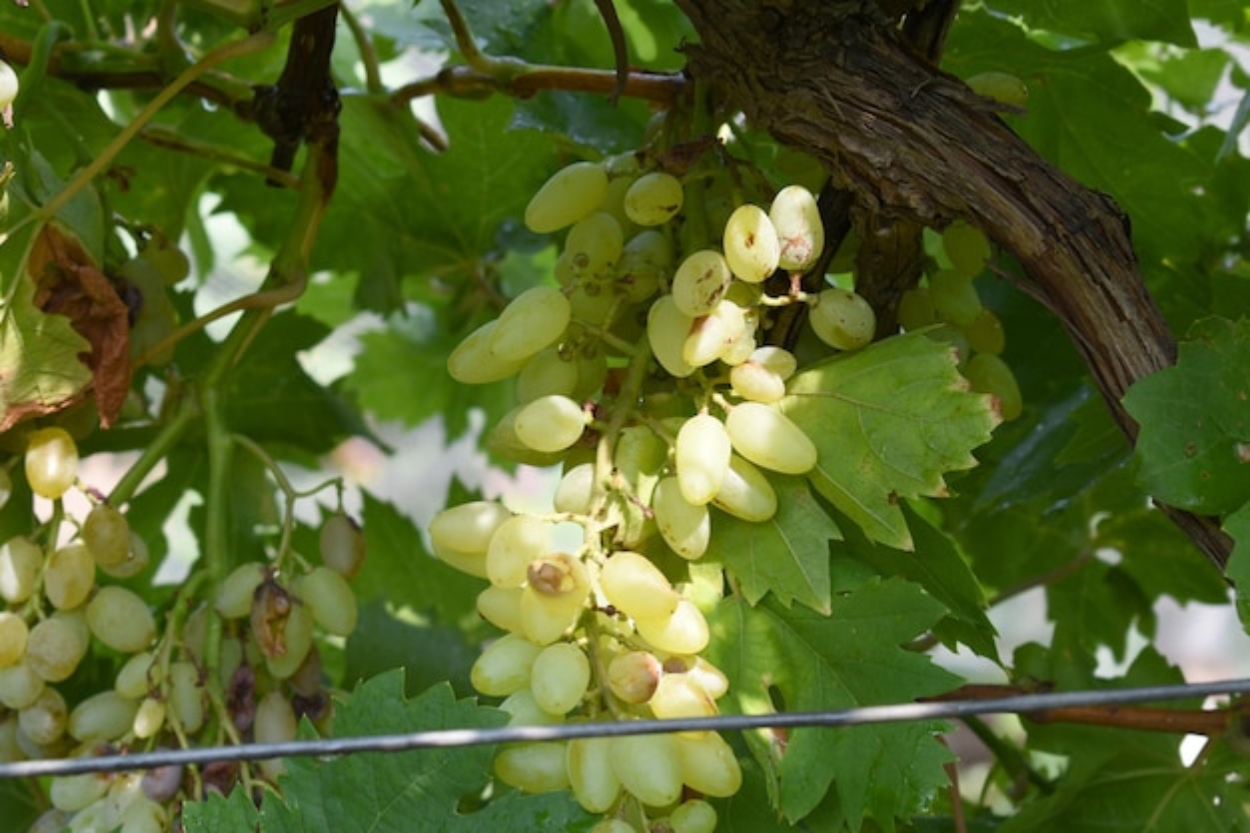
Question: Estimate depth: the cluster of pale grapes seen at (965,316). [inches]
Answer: About 25.4 in.

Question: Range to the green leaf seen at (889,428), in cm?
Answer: About 59.3 cm.

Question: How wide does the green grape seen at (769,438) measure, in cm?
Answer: About 1.3 cm.

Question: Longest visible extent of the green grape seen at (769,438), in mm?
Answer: About 24 mm.

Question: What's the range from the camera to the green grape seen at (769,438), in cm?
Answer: About 58.8 cm.

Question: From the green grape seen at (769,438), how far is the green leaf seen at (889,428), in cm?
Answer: About 3.0 cm.

